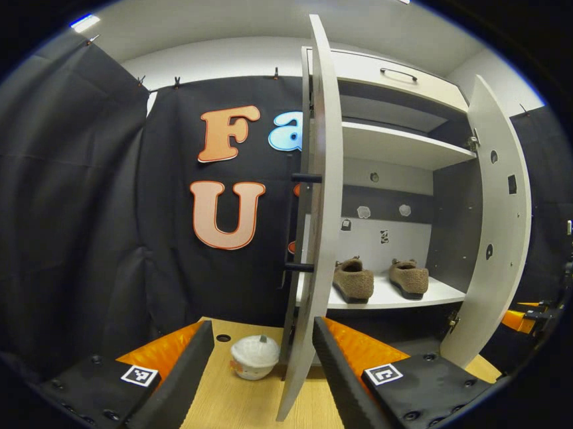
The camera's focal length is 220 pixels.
Which one is farther, camera-wise: point (402, 227) or point (186, 302)? Return JSON.
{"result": "point (186, 302)"}
Straight-line distance, point (402, 227) to point (186, 302), in inches? Return JSON.
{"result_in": 45.4}
Compare point (240, 227) with point (407, 110): which one is closer to the camera? Return JSON.
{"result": "point (407, 110)"}
Of point (245, 270) and point (393, 280), which sits deeper in the scene? Return JSON.
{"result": "point (245, 270)"}
What depth would a depth sensor at the camera report for point (127, 138), in inches? Return JSON.
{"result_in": 30.1}
